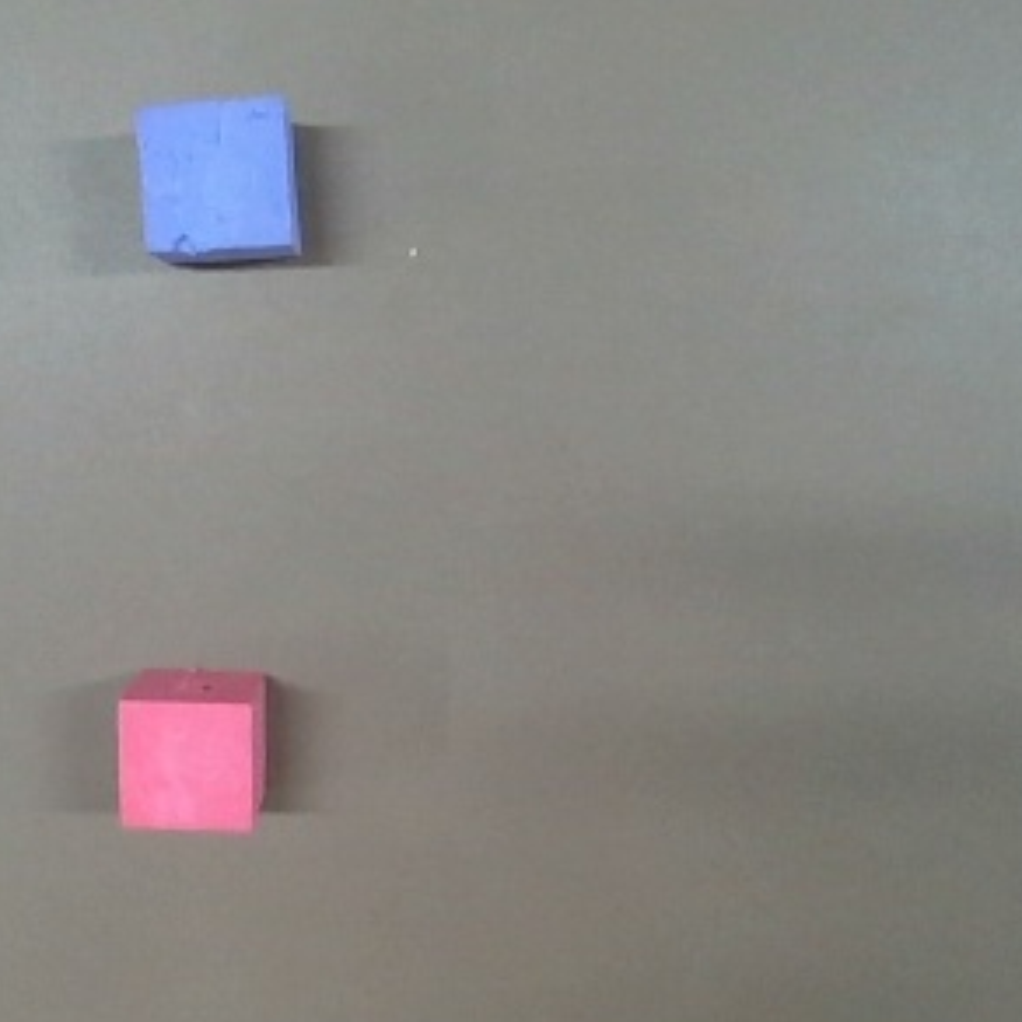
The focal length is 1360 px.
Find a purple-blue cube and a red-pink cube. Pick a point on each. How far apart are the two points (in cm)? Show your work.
Purple-blue cube: pixel (218, 180), depth ≈ 55.2 cm
Red-pink cube: pixel (190, 750), depth ≈ 59.9 cm
Difference in the image plane ≈ 23.7 cm
Depth difference = 59.9 - 55.2 = 4.7 cm
Total distance = √(difference in the image plane² + depth difference²) = √(23.7² + 4.7²) = 24.2 cm
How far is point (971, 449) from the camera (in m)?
0.617
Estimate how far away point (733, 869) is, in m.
0.659
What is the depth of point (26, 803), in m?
0.668
